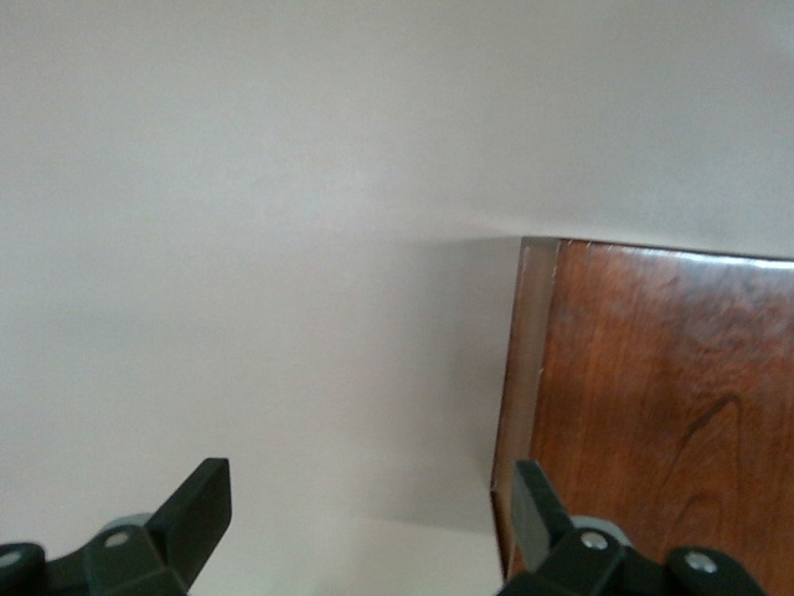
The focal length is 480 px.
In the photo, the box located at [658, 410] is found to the right of the gripper.
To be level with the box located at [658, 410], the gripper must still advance 9.3in.
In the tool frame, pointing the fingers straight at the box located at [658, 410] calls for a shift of 8.9in to the right and 1.9in down.
